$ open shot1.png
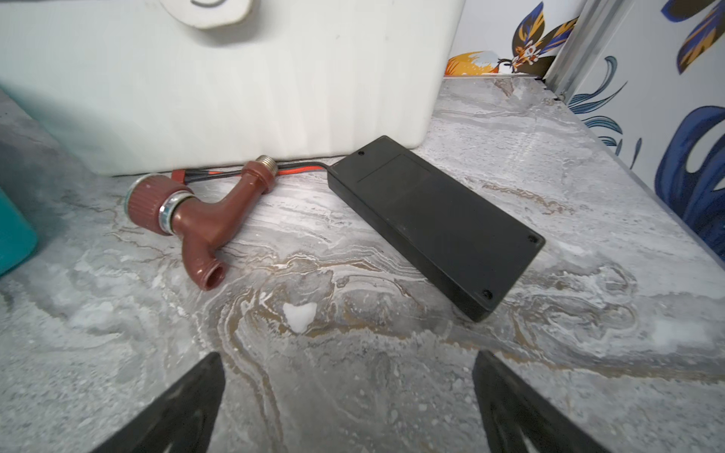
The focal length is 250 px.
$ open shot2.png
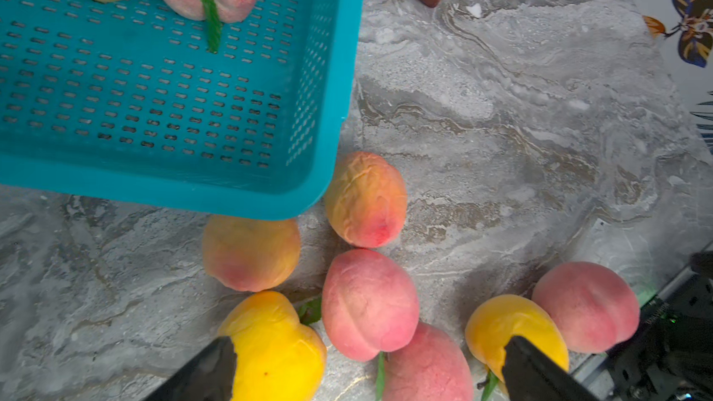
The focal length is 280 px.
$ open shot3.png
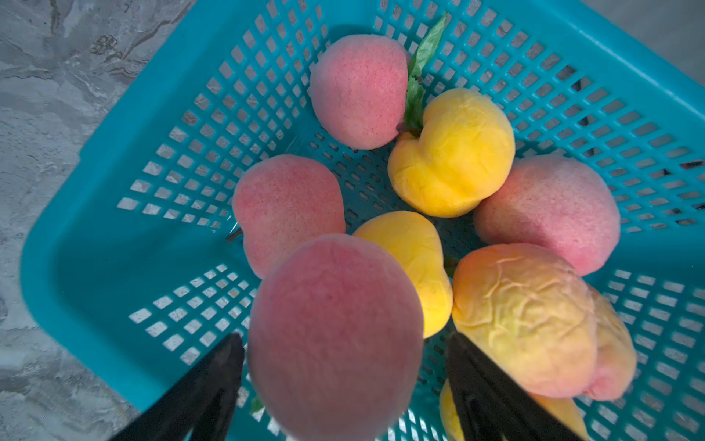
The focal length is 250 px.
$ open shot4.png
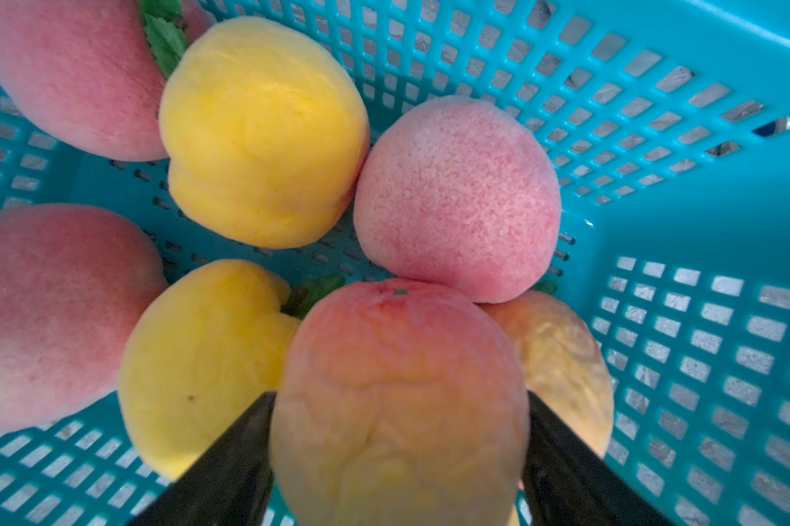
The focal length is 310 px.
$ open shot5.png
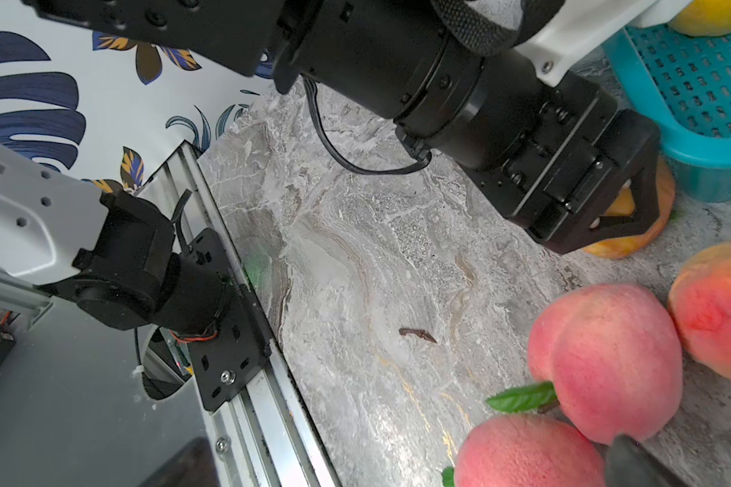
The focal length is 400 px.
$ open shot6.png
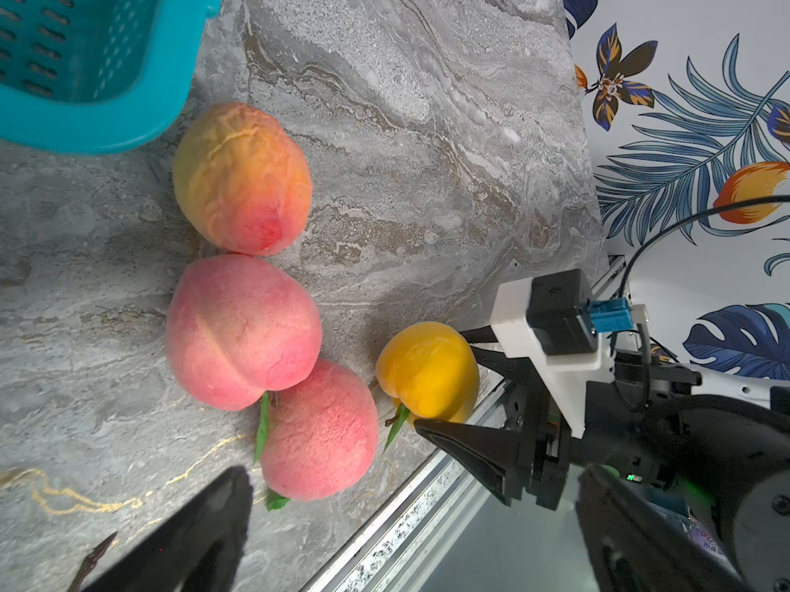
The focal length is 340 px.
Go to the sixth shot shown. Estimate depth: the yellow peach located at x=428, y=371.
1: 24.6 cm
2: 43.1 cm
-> 1
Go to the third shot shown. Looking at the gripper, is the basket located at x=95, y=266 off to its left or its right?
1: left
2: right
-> 1
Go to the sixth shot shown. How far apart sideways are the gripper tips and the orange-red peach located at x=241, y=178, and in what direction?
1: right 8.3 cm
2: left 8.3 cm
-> 2
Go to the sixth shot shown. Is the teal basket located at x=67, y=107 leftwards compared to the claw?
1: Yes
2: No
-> 1
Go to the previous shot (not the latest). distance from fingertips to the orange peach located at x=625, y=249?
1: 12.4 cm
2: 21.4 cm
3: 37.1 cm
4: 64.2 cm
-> 2
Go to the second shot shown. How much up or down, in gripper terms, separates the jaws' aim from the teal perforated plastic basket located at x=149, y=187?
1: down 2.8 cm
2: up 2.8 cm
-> 2
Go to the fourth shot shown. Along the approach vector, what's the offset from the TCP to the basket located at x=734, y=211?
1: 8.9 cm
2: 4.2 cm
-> 2
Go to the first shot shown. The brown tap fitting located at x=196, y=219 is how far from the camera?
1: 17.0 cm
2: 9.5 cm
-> 1
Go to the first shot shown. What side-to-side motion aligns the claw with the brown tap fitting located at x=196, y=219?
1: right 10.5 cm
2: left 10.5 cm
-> 2
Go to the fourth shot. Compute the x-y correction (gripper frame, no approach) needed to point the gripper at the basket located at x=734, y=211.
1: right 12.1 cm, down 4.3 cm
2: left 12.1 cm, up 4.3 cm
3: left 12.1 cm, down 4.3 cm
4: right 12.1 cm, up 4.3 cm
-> 4
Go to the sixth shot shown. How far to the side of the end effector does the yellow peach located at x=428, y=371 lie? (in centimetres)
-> right 0.8 cm
